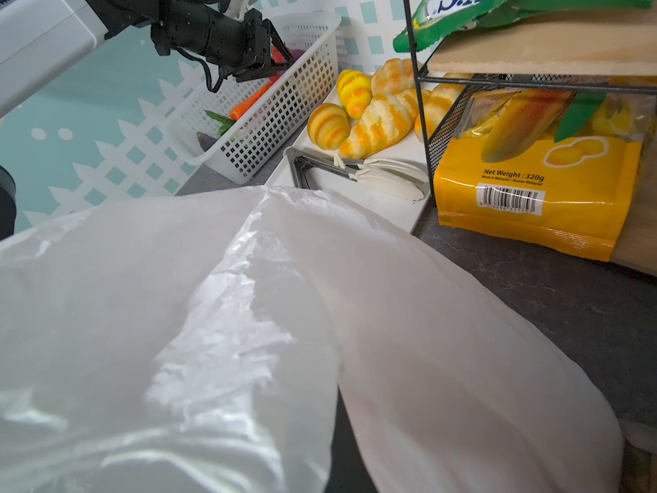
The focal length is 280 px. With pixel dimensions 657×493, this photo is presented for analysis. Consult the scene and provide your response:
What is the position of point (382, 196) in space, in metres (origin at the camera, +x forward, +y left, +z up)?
(0.366, -0.072, 0.063)

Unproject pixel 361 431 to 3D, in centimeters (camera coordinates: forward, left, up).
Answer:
(10.0, -1.1, -6.1)

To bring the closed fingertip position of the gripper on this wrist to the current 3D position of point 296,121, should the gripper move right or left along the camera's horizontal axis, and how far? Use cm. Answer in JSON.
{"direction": "left", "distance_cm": 5.6}

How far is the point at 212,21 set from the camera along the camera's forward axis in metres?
0.352

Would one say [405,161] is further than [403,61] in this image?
No

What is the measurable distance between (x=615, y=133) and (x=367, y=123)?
256mm

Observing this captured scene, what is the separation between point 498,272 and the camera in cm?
27.3

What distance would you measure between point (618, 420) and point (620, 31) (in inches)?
8.93

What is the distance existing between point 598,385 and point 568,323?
4.3 centimetres

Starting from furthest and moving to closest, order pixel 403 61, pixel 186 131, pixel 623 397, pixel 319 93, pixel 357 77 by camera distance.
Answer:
pixel 186 131, pixel 319 93, pixel 357 77, pixel 403 61, pixel 623 397

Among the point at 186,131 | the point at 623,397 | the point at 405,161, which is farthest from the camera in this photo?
the point at 186,131

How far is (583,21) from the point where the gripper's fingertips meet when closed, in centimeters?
22.7

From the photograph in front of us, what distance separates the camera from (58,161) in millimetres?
519

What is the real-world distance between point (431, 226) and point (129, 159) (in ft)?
2.130

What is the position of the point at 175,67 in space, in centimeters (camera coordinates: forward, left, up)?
(59.5, 34.5, 37.6)

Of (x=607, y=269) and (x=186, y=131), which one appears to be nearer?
(x=607, y=269)

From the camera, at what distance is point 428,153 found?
0.865 feet

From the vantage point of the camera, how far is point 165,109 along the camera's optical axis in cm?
61.0

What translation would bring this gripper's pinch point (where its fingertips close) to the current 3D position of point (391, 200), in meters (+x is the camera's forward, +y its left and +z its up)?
(0.262, -0.086, 0.104)

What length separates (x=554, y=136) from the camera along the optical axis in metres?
0.223

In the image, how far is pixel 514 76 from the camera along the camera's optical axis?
17.0 centimetres

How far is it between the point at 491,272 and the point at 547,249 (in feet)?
0.169

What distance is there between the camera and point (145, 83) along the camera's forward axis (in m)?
0.568

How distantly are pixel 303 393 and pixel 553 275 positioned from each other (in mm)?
265

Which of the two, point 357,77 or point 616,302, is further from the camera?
point 357,77

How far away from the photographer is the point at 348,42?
0.524 meters

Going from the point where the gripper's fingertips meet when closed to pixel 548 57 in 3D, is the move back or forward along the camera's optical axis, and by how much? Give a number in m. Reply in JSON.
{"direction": "forward", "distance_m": 0.060}
